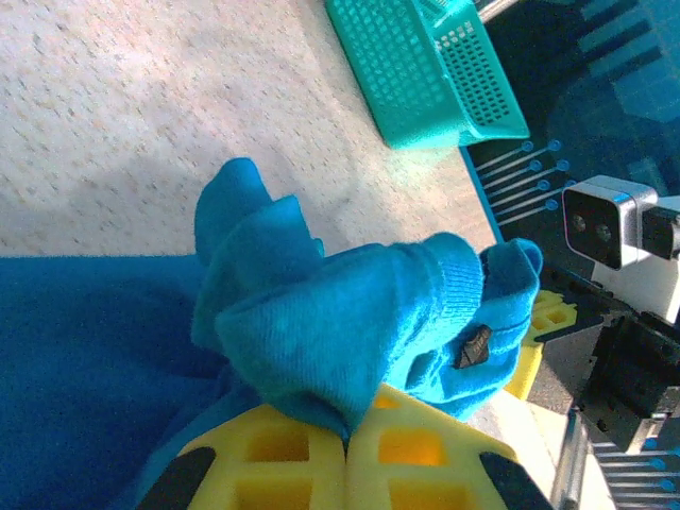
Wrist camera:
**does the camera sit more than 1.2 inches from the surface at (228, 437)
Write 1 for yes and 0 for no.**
1

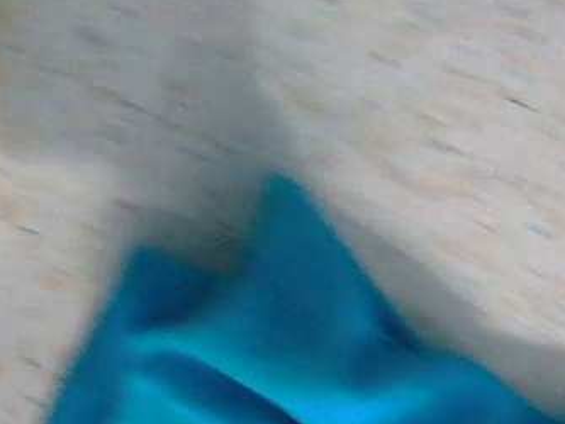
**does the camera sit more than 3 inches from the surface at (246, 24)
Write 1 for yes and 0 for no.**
1

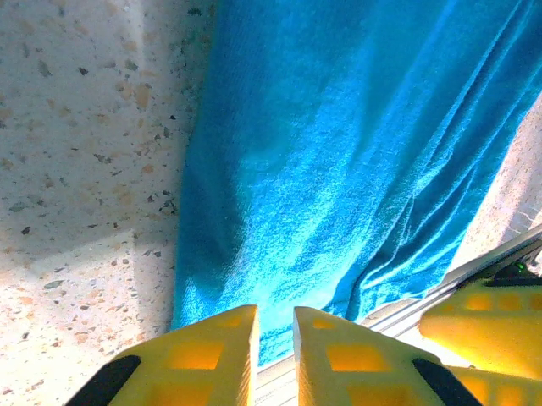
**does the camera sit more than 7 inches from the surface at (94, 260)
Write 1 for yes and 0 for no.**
0

